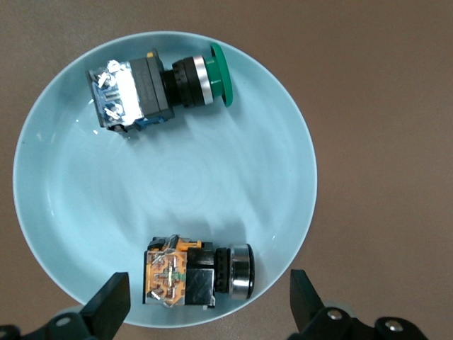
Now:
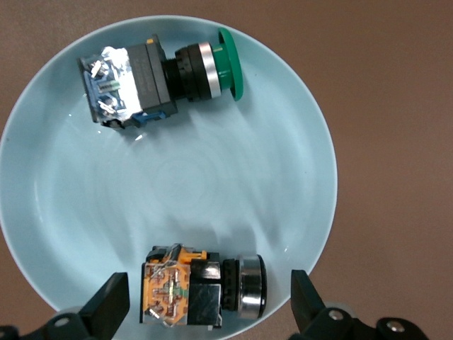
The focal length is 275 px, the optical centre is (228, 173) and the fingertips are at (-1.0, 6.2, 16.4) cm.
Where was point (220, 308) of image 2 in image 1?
[213, 290]
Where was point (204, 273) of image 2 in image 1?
[199, 259]
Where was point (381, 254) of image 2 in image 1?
[358, 243]
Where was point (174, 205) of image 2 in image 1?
[172, 200]
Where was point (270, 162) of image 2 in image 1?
[258, 161]
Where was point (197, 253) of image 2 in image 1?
[192, 243]
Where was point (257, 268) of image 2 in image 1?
[246, 255]
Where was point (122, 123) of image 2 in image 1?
[125, 127]
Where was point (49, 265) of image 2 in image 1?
[61, 256]
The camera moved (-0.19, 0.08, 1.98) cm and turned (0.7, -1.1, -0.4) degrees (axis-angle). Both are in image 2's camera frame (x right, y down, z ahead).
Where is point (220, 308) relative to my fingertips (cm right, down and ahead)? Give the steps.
Same point in image 1: (213, 290)
Lens distortion: small
With the camera's turn undone = (213, 290) rotated by (-0.7, 1.1, 0.4) degrees = (217, 294)
Disparity in y = 294 − 308 = -14 px
Pixels from centre = 294 − 173 = 121 px
Depth = (focal length × move down − pixels from centre × move ahead) ÷ disparity = (275 × 0.08 − 121 × 1.98) ÷ (-14) = (22 − 239.58) ÷ (-14) = -217.58 ÷ (-14) = 15.5 cm
Right of the camera = (x − centre x) × depth ÷ focal length = (220 − 228) × 15.5 ÷ 275 = -0.5 cm
Down from the camera = (y − centre y) × depth ÷ focal length = (308 − 173) × 15.5 ÷ 275 = 7.6 cm
Offset = (right, down, depth) − fingertips = (-0.5, 7.6, 15.5) − (-1.0, 6.2, 16.4) = (0.5, 1.4, -0.9) cm
Would the fingertips close on that exact spot? maybe
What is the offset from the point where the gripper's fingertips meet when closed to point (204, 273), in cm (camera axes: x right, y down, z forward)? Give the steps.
Same point in image 1: (199, 259)
Lens distortion: small
With the camera's turn undone = (199, 259) rotated by (-0.7, 1.1, 0.4) degrees = (204, 262)
Disparity in y = 262 − 273 = -11 px
Pixels from centre = 262 − 173 = 89 px
Depth = (focal length × move down − pixels from centre × move ahead) ÷ disparity = (275 × 0.08 − 89 × 1.98) ÷ (-11) = (22 − 176.22) ÷ (-11) = -154.22 ÷ (-11) = 14.0 cm
Right of the camera = (x − centre x) × depth ÷ focal length = (204 − 228) × 14.0 ÷ 275 = -1.2 cm
Down from the camera = (y − centre y) × depth ÷ focal length = (273 − 173) × 14.0 ÷ 275 = 5.1 cm
Offset = (right, down, depth) − fingertips = (-1.2, 5.1, 14.0) − (-1.0, 6.2, 16.4) = (-0.2, -1.1, -2.4) cm
Would the fingertips close on that exact spot? maybe
